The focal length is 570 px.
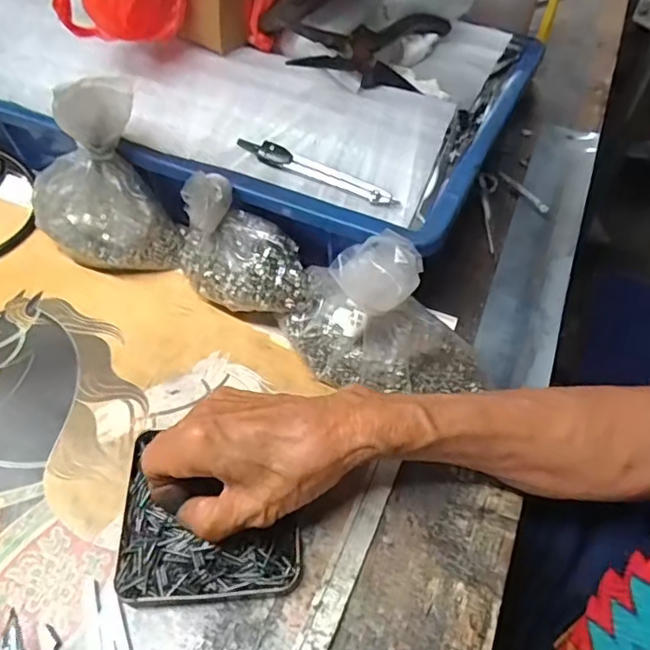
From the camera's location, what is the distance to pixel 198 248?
0.400m

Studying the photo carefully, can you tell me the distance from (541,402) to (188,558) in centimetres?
20.6

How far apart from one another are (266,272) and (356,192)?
79 mm

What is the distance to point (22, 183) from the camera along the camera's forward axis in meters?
0.500

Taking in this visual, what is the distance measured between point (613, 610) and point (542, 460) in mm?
77

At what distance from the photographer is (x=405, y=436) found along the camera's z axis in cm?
27.6

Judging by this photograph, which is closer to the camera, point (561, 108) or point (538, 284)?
point (538, 284)

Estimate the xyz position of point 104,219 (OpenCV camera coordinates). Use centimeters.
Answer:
(-16.0, -7.7, 41.3)

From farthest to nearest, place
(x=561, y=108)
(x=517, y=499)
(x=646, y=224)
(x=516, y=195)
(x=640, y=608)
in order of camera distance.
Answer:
(x=646, y=224), (x=561, y=108), (x=516, y=195), (x=517, y=499), (x=640, y=608)

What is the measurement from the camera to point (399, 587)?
0.981 feet

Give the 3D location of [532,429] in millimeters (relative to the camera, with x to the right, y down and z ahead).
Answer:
(108, 54, 295)

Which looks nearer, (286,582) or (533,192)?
(286,582)

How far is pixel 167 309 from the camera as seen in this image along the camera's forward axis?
1.366 feet

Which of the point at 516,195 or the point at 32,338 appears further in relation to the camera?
the point at 516,195

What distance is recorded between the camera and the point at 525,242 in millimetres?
446

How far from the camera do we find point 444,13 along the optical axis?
17.38 inches

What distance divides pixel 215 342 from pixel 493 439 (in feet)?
0.651

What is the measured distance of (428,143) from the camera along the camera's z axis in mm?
374

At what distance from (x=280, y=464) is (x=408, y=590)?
0.342 ft

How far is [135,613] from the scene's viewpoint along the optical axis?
0.293 m

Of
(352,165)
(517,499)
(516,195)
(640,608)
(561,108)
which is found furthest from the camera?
(561,108)

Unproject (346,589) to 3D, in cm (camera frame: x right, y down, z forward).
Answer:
(1.1, 13.8, 29.7)

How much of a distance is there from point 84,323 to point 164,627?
21.5 centimetres
